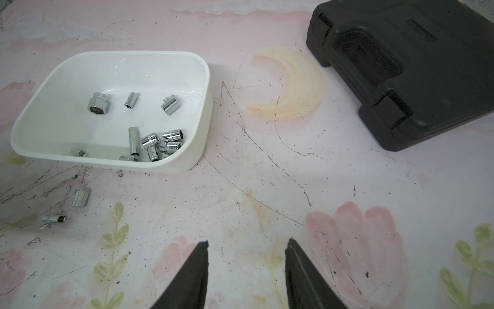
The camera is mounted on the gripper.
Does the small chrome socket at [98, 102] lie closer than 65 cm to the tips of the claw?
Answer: yes
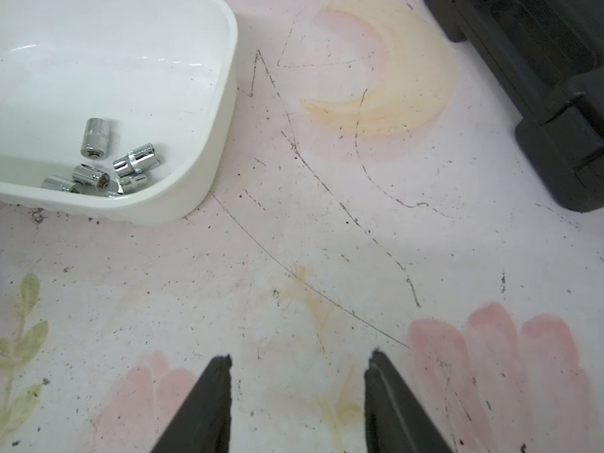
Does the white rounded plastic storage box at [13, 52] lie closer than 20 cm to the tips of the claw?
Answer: no
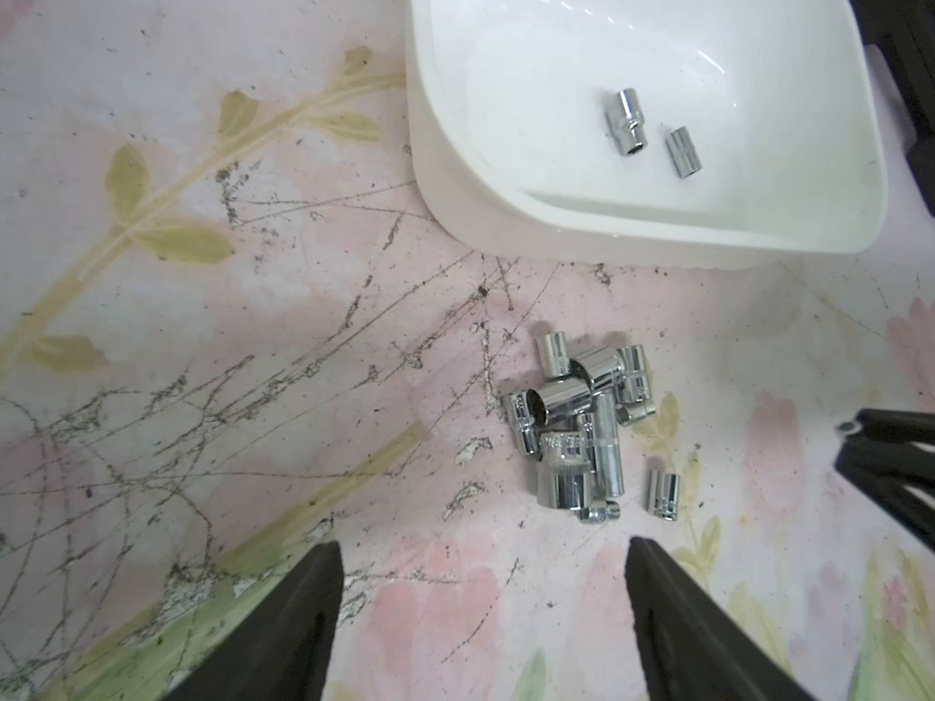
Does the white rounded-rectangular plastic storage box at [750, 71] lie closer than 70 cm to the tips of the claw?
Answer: yes
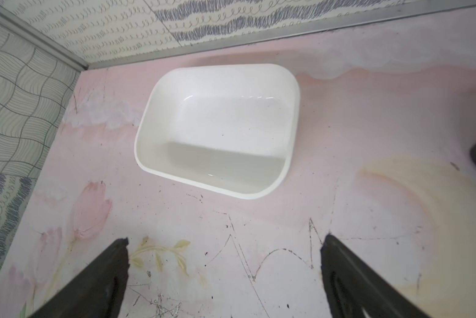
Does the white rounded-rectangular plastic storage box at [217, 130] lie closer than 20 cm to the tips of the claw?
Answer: no
